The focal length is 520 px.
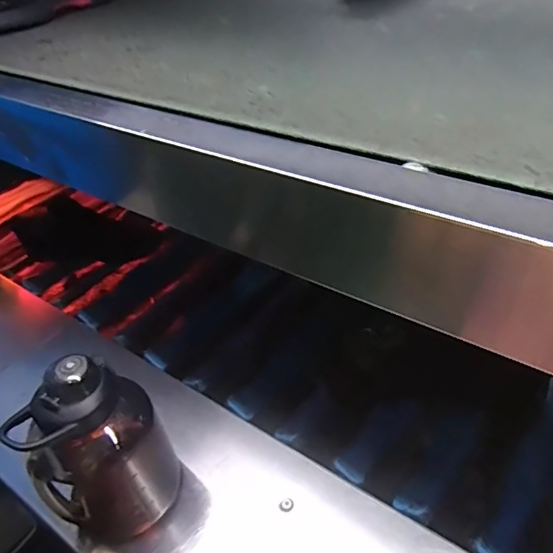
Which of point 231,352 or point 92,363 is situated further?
point 231,352

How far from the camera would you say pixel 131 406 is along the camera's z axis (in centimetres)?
56.7

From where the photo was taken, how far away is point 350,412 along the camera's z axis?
75.6 centimetres

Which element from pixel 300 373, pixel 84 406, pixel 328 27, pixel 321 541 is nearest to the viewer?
pixel 84 406

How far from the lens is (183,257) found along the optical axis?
3.644 feet

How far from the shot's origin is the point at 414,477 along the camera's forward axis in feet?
2.264

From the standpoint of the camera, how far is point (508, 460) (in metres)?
0.697

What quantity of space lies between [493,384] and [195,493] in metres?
0.432

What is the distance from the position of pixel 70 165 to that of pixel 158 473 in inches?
14.51

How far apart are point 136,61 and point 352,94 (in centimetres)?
29.7

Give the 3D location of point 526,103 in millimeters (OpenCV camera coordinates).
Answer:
(202, -139, 408)

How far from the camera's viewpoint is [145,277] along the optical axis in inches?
41.95

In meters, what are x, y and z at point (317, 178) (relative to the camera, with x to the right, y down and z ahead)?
(0.027, -0.065, 0.342)

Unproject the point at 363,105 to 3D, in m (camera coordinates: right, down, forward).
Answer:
(0.076, -0.148, 0.445)

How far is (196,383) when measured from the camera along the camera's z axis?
2.727 feet

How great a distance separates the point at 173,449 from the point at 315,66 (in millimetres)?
501

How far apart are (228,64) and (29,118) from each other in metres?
0.210

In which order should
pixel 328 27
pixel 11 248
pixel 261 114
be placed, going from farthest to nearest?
pixel 11 248
pixel 328 27
pixel 261 114

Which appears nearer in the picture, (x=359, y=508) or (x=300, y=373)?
(x=359, y=508)

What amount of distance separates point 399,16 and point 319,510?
0.613m

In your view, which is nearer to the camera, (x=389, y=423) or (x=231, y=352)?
(x=389, y=423)

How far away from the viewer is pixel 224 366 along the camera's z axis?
86.3cm

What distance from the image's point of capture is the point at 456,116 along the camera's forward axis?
402 millimetres
